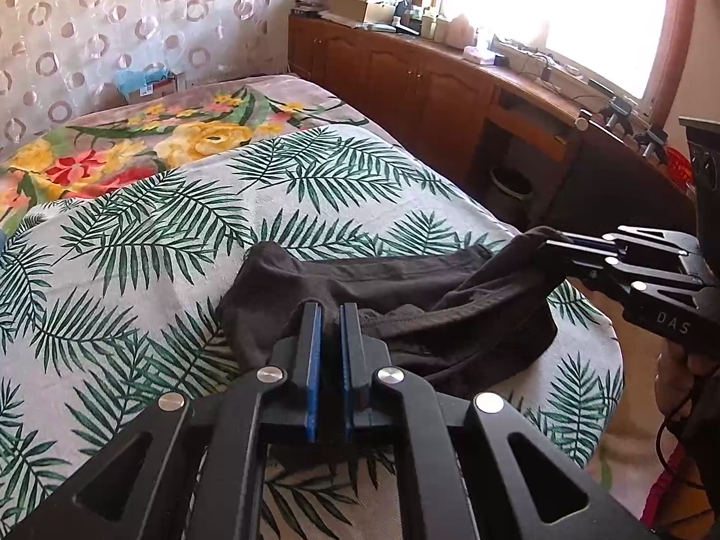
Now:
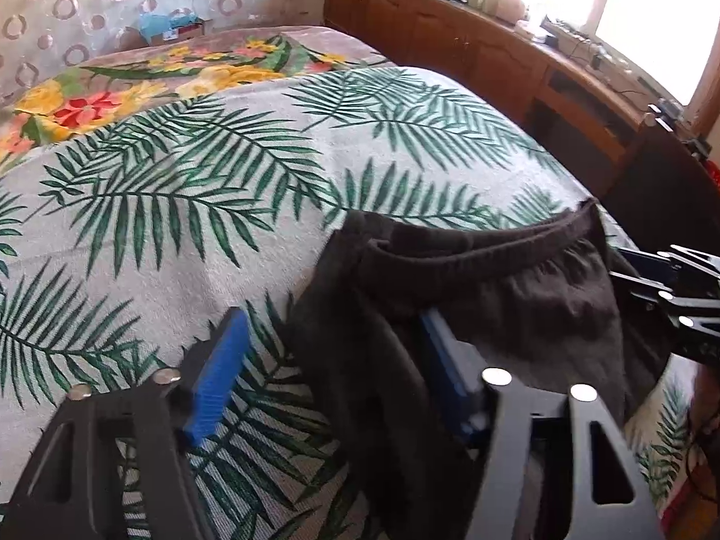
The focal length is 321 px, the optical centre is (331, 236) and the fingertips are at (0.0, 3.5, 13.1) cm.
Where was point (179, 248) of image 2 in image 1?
[158, 276]
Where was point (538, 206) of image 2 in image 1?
[418, 227]
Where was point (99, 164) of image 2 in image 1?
[103, 224]
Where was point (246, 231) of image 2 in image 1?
[198, 264]
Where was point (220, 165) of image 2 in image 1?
[182, 223]
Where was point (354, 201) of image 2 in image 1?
[265, 240]
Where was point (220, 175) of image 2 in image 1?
[182, 229]
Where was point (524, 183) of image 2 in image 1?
[409, 210]
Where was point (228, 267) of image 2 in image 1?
[186, 284]
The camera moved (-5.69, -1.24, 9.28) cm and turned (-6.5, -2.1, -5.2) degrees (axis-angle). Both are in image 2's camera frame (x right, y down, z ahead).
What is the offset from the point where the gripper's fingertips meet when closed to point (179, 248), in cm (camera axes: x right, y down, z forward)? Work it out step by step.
Same point in image 1: (158, 276)
Lens distortion: too large to triangulate
Depth ≈ 14.2 cm
Right of the camera ≈ -7.3 cm
Down from the camera ≈ 0.6 cm
Offset = (right, down, depth) - fingertips = (-7.3, 0.6, 14.2) - (0.0, 3.5, 13.1) = (-7.3, -2.9, 1.1) cm
Would the fingertips close on that exact spot? no
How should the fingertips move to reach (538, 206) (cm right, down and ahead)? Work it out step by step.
Same point in image 1: (418, 227)
Lens distortion: too large to triangulate
Depth ≈ 19.9 cm
Right of the camera ≈ 15.2 cm
Down from the camera ≈ -2.2 cm
Offset = (right, down, depth) - fingertips = (15.2, -2.2, 19.9) - (0.0, 3.5, 13.1) = (15.2, -5.7, 6.8) cm
Would the fingertips close on that exact spot? no
